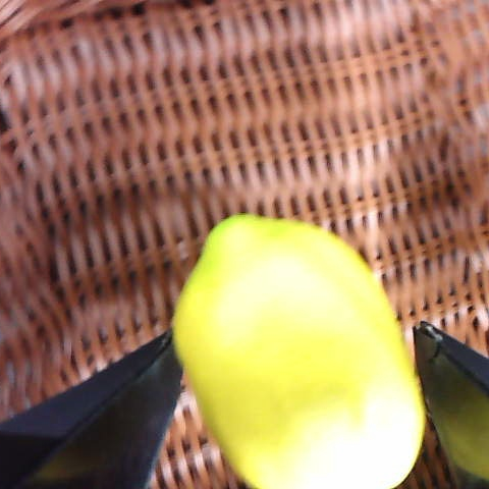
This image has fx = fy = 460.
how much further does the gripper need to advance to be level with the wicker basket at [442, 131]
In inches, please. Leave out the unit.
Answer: 2.1
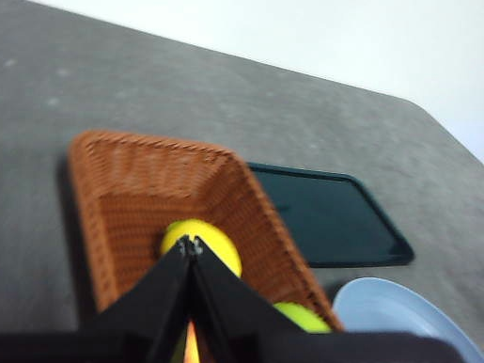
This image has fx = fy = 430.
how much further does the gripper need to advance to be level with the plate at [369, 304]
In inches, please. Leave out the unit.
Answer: 11.0
